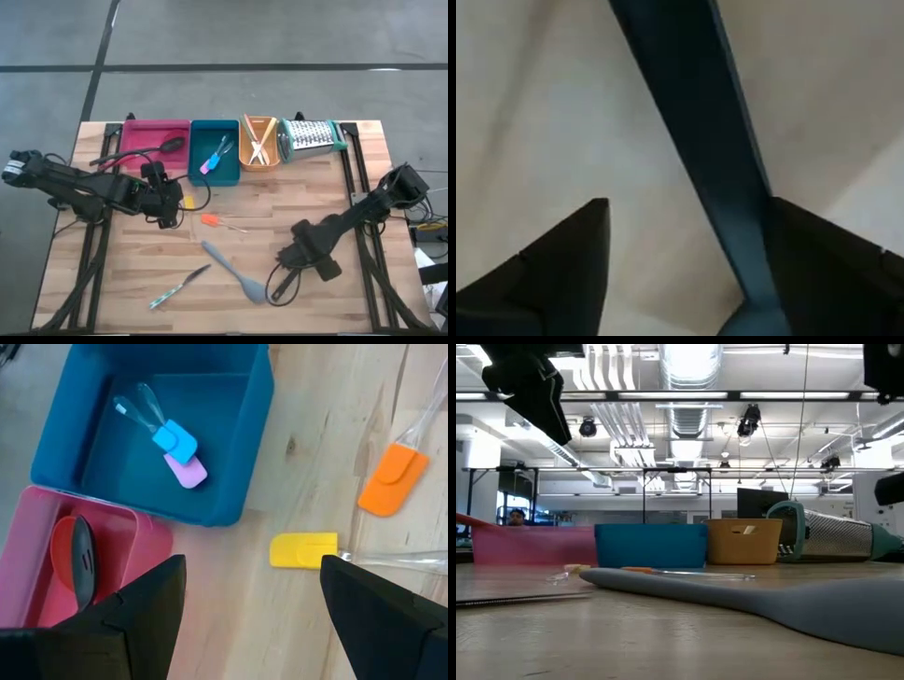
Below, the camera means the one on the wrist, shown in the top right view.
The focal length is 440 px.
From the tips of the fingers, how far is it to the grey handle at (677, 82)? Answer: The distance separating the grey handle at (677, 82) from the fingertips is 0.036 meters.
